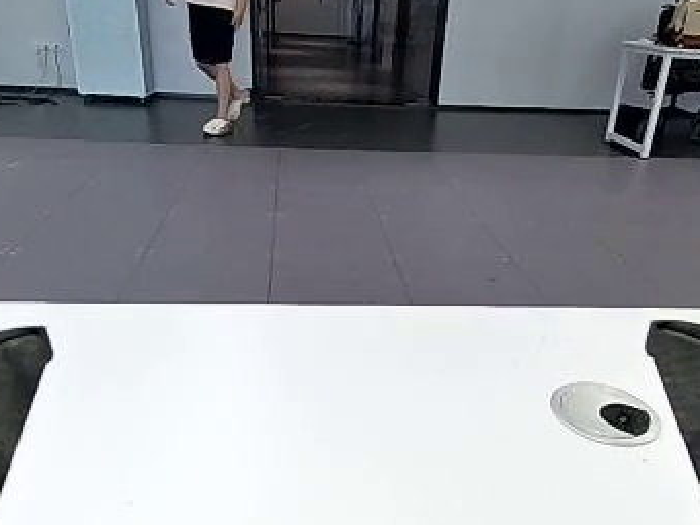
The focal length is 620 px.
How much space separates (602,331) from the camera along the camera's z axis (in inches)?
18.48

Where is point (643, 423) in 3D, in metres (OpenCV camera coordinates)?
(0.176, 0.096, 0.356)

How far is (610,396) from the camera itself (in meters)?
0.38

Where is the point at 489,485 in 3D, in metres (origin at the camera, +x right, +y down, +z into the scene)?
(0.072, 0.114, 0.306)

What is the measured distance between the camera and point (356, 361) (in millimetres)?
416

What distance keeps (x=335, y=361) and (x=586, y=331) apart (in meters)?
0.20

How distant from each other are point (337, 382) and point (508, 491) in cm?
13.2

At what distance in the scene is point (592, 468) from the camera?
319 millimetres

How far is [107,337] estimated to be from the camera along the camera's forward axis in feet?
1.44

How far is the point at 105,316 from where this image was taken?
1.545 feet

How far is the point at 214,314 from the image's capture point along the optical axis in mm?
477

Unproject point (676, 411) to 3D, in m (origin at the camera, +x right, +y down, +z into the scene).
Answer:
(0.048, 0.022, 0.086)

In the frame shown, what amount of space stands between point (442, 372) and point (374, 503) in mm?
134

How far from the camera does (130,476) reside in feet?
1.00

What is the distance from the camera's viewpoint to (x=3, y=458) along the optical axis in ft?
0.28

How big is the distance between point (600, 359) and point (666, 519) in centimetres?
15.7
